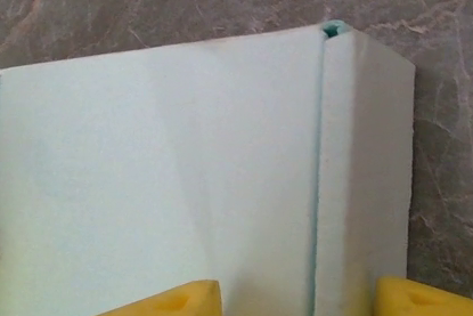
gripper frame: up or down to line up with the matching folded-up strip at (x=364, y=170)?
Up.
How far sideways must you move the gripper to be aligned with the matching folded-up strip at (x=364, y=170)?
Right 15 mm.
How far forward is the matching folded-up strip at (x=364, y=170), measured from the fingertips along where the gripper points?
14 mm.
